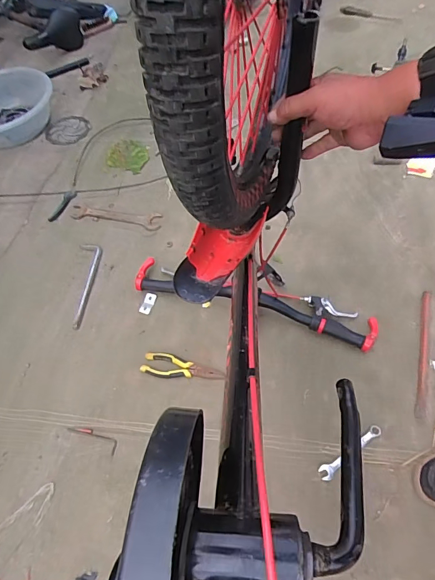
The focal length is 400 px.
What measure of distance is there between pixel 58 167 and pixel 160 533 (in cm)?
126.8

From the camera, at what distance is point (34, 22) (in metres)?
1.598

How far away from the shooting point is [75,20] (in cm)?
158.4

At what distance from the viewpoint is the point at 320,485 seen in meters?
0.702

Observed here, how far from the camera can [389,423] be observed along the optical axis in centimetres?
74.6

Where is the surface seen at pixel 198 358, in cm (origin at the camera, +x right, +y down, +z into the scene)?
(-4.0, 14.8, 85.3)

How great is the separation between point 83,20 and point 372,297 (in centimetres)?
164.7

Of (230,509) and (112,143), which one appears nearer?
(230,509)

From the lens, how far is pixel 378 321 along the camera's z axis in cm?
84.8

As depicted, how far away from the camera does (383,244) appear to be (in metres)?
0.961

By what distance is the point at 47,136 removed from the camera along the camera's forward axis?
4.355 ft

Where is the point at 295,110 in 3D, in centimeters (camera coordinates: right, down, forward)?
(8.5, -19.6, 43.1)

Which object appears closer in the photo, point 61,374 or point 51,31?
point 61,374

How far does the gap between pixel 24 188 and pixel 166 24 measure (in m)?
1.136

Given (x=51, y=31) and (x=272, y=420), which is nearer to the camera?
(x=272, y=420)

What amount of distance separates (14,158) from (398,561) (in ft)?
4.690

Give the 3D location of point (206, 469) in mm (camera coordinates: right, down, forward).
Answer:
(-22, 340, 749)

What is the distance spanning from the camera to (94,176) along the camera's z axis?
3.940 ft

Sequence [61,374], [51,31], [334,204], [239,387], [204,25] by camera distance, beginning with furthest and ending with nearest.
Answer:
[51,31] → [334,204] → [61,374] → [239,387] → [204,25]

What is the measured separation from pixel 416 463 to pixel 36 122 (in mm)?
1410

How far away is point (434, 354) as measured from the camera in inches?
31.64

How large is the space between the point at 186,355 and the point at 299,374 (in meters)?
0.243

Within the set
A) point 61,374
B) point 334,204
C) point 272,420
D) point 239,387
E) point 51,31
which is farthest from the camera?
point 51,31
